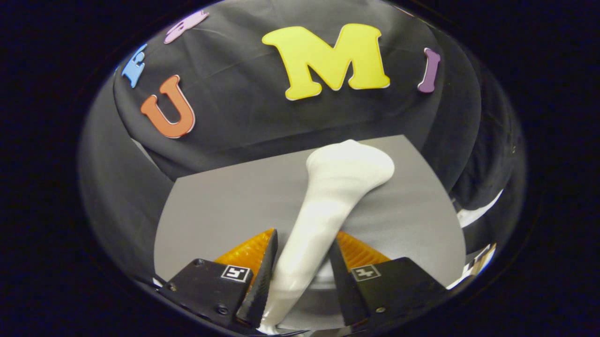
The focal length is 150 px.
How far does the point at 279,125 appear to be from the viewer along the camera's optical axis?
53.8 cm

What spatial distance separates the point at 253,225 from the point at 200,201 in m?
0.12

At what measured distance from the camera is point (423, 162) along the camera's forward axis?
0.553 ft

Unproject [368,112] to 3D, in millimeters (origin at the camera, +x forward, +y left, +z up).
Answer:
(481, -234, 244)

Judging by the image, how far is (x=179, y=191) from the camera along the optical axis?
8.86 inches

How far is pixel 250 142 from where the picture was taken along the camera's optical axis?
59.2 cm

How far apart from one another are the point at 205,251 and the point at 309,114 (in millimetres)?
523

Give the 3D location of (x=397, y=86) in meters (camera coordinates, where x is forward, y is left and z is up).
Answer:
(0.369, -0.326, 0.339)

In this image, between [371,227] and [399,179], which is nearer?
[371,227]

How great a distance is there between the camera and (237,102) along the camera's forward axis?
1.429 ft

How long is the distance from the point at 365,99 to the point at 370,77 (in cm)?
10.1

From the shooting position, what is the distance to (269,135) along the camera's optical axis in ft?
1.87

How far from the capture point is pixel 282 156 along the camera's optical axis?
0.23 meters

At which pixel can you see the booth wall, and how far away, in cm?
(244, 113), 47.9 cm

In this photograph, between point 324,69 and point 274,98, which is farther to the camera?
point 274,98

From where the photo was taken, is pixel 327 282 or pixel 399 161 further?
pixel 399 161

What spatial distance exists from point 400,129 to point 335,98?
324mm

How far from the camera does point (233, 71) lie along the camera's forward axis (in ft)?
1.08
